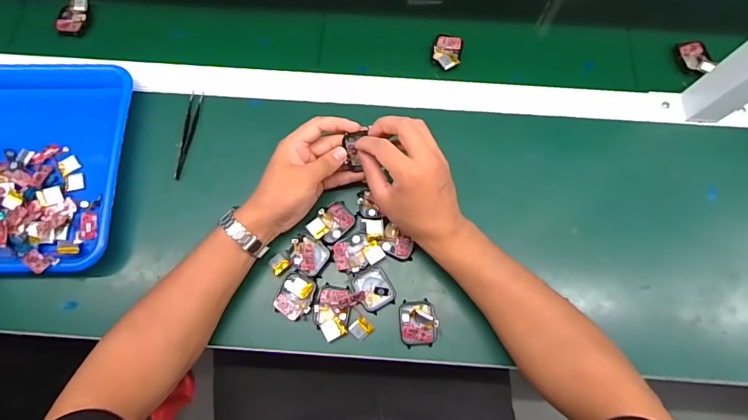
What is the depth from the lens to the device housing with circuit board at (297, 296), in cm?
45.2
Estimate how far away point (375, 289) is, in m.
0.454
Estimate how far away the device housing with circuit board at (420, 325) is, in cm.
44.3
